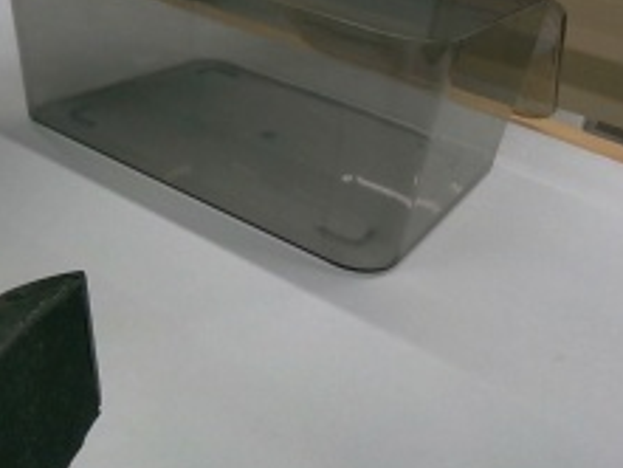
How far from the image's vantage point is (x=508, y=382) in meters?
0.213

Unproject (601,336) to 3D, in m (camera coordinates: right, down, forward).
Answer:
(0.116, 0.041, 0.241)

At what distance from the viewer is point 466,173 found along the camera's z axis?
30.4cm

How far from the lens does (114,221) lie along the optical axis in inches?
10.48

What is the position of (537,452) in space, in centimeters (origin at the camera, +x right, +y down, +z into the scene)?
(7.1, 6.9, 18.8)

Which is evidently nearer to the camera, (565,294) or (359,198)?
(359,198)

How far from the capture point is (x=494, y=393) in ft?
0.683

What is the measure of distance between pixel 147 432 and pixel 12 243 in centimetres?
11.0

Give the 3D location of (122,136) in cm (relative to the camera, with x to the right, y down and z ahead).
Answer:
(-9.0, -4.6, 29.6)

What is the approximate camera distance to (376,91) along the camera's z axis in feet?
0.706

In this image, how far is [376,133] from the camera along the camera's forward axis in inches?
8.80

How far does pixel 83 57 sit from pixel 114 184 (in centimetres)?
6.0

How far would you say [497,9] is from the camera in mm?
340

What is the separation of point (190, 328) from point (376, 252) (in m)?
0.082

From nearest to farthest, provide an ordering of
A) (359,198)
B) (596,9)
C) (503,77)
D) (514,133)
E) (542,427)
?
(542,427) < (359,198) < (503,77) < (514,133) < (596,9)

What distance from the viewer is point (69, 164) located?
0.987 feet

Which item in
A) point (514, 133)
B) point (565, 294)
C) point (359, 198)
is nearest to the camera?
point (359, 198)

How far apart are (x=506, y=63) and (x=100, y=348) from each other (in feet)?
0.698

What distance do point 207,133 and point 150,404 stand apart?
123mm

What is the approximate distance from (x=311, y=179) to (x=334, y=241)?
0.027 meters

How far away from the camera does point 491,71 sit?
26.6cm

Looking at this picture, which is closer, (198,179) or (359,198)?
(359,198)
